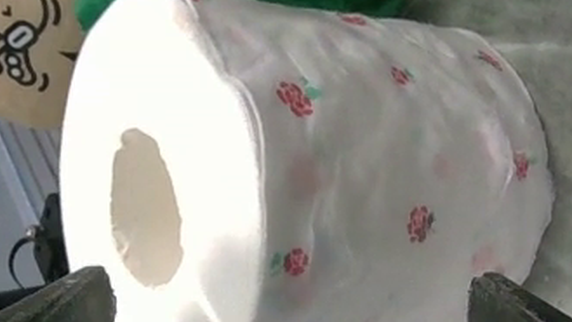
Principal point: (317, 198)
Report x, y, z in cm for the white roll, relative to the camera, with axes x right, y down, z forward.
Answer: (-0.5, -0.3, 14.3)
